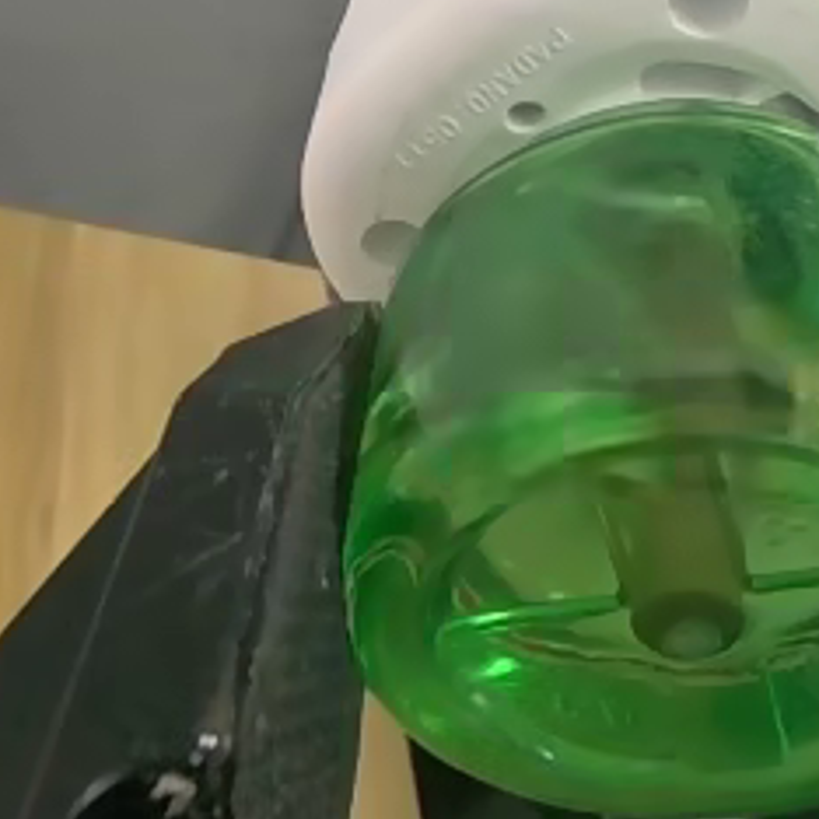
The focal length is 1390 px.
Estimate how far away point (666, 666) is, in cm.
8.6
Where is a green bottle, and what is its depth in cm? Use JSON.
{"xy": [698, 540], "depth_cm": 7.9}
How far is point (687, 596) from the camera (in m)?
0.08
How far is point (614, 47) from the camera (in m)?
0.09
